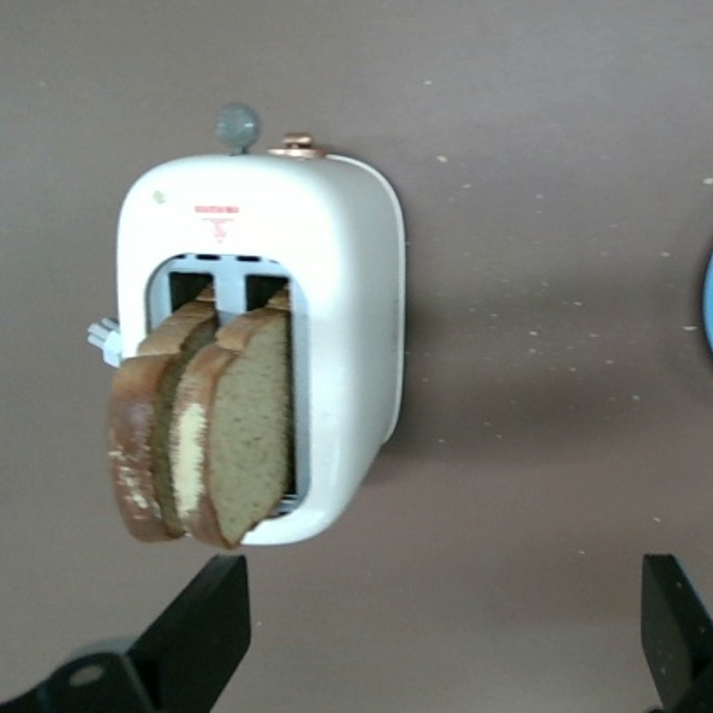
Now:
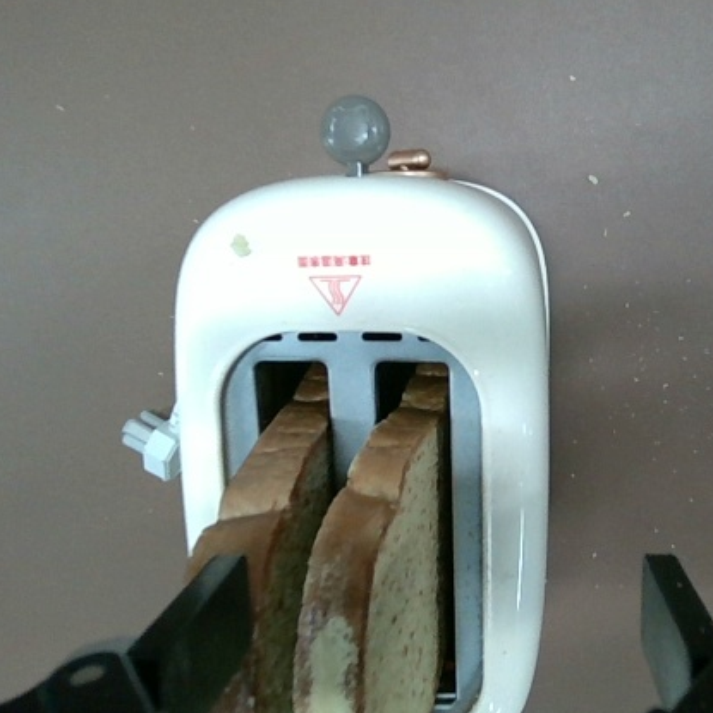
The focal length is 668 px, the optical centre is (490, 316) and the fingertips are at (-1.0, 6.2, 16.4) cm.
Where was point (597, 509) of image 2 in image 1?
[443, 406]
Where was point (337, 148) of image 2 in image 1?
[223, 137]
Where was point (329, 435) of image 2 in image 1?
[215, 320]
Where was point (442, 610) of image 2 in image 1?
[290, 441]
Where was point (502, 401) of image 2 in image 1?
[322, 302]
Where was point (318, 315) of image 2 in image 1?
[208, 243]
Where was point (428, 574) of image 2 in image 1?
[273, 409]
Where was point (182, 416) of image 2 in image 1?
[121, 304]
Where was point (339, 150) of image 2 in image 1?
[225, 138]
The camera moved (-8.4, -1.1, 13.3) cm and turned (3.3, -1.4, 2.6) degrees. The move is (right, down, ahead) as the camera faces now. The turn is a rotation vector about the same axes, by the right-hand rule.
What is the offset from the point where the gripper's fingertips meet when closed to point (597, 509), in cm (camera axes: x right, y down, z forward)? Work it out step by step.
Match in image 1: (443, 406)
Lens distortion: small
Corrected for the turn = (443, 406) rotated by (-3.3, 1.4, -2.6) degrees = (464, 447)
Disparity in x = 464 - 597 = -133 px
Pixels from centre = 464 - 490 = -26 px
Depth = (focal length × move right - pixels from centre × move ahead) / disparity = (668 × (-8.4) - (-26) × 13.3) / (-133) = (-5611.2 - (-345.8)) / (-133) = -5265.4 / (-133) = 39.6 cm
Right of the camera = (x - centre x) × depth / focal length = (597 - 490) × 39.6 / 668 = 6.3 cm
Down from the camera = (y - centre y) × depth / focal length = (509 - 316) × 39.6 / 668 = 11.4 cm
Offset = (right, down, depth) - fingertips = (6.3, 11.4, 39.6) - (-1.0, 6.2, 16.4) = (7.3, 5.2, 23.2) cm
Would closing now pinch that exact spot? no
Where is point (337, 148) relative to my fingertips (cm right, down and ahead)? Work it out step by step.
Match in image 1: (223, 137)
Lens distortion: small
Corrected for the turn = (223, 137) rotated by (-3.3, 1.4, -2.6) degrees = (238, 191)
Disparity in x = 238 - 337 = -99 px
Pixels from centre = 238 - 490 = -252 px
Depth = (focal length × move right - pixels from centre × move ahead) / disparity = (668 × (-8.4) - (-252) × 13.3) / (-99) = (-5611.2 - (-3351.6)) / (-99) = -2259.6 / (-99) = 22.8 cm
Right of the camera = (x - centre x) × depth / focal length = (337 - 490) × 22.8 / 668 = -5.2 cm
Down from the camera = (y - centre y) × depth / focal length = (148 - 316) × 22.8 / 668 = -5.7 cm
Offset = (right, down, depth) - fingertips = (-5.2, -5.7, 22.8) - (-1.0, 6.2, 16.4) = (-4.2, -11.9, 6.4) cm
Would closing now pinch that exact spot? no
